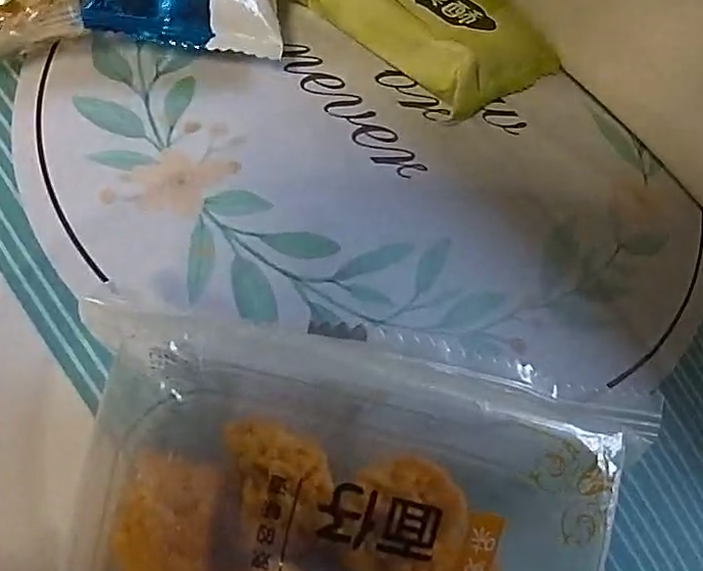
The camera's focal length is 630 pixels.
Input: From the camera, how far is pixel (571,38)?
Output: 16.7 cm
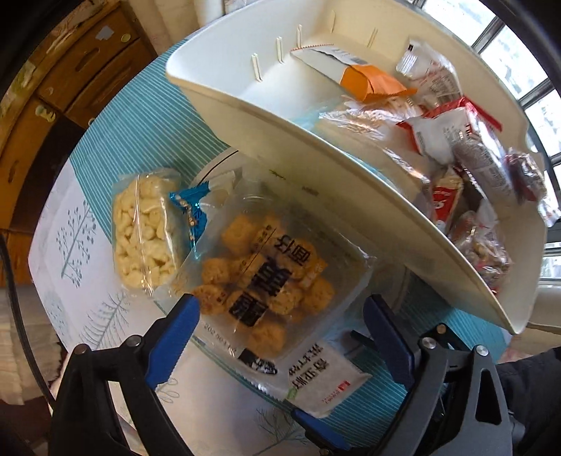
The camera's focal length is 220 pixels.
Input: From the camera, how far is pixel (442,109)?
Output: 9.8 cm
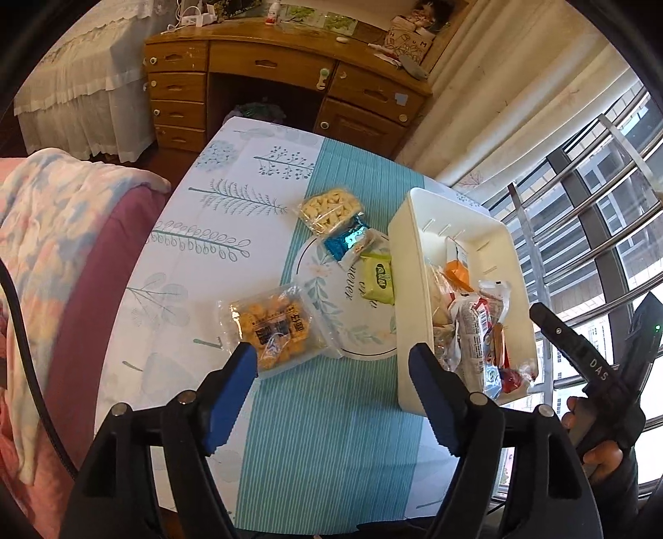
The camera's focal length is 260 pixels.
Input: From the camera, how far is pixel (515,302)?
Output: 38.0 cm
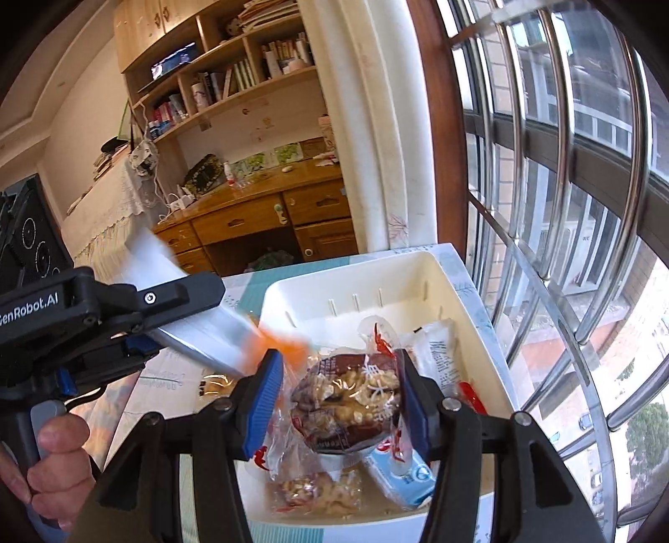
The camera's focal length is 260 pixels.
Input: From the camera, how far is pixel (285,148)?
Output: 130.5 cm
